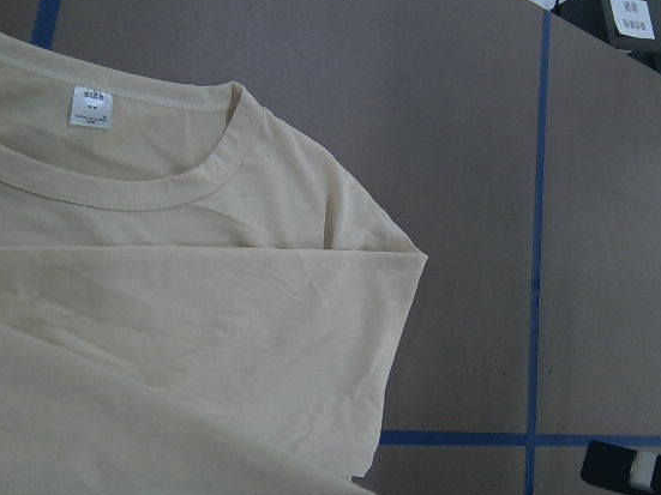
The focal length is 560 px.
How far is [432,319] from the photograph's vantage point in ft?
1.39

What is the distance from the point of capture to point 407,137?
17.18 inches

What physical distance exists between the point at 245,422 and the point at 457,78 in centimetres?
32.5

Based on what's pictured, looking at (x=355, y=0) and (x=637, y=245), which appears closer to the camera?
(x=355, y=0)

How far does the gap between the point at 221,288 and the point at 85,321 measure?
0.253ft

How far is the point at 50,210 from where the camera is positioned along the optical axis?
30.5 cm

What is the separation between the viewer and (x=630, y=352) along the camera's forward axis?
0.54m

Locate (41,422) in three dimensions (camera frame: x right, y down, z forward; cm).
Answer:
(-12.4, 7.5, 24.0)

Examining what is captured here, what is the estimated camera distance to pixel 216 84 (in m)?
0.36

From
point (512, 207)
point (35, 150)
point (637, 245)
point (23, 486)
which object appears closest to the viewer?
point (23, 486)

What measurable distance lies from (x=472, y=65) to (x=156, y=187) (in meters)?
0.29

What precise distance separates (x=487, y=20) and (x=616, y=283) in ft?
0.91

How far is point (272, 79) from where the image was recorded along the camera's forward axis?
0.39 m

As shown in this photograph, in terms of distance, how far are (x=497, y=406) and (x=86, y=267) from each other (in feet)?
1.05

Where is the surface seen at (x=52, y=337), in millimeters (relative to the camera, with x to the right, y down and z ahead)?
(-144, 47, 291)

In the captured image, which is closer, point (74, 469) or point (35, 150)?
point (74, 469)

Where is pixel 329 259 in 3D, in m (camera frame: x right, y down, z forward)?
(-0.001, 0.008, 0.375)

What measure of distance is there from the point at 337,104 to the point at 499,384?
25.5 cm

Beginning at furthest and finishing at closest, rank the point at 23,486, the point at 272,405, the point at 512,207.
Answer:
the point at 512,207 → the point at 272,405 → the point at 23,486

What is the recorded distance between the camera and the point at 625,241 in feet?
1.82

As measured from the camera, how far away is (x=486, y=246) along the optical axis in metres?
0.46

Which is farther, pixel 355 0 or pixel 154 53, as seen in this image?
pixel 355 0

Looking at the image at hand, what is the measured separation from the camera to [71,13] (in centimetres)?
32.6
